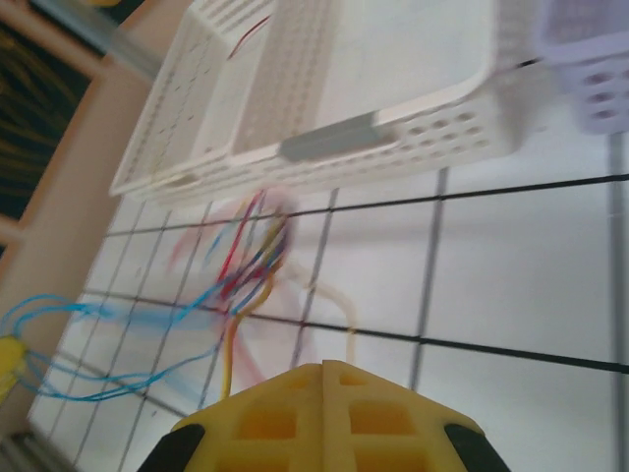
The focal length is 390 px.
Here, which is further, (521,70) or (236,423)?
(521,70)

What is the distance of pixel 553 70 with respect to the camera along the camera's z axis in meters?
0.179

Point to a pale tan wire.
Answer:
[352, 324]

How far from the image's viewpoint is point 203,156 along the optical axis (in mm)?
354

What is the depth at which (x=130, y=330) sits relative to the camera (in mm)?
486

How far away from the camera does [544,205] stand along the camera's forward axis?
0.226m

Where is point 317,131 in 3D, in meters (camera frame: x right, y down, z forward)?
(0.002, -0.071, 0.254)

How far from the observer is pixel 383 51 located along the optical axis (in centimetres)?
37.1

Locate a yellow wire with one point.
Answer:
[228,354]

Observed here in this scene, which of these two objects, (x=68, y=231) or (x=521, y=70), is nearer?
(x=521, y=70)

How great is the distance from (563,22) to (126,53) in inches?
32.39

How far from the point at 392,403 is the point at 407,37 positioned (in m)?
0.366

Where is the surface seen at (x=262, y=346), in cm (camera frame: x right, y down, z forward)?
(-4.3, 9.0, 32.8)

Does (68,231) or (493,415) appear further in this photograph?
(68,231)

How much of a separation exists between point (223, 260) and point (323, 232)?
134mm

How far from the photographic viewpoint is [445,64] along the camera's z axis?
314 mm

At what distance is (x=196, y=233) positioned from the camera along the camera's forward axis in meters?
0.473

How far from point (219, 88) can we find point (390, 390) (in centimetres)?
60.4

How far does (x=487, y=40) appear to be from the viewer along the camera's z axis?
19.3 cm
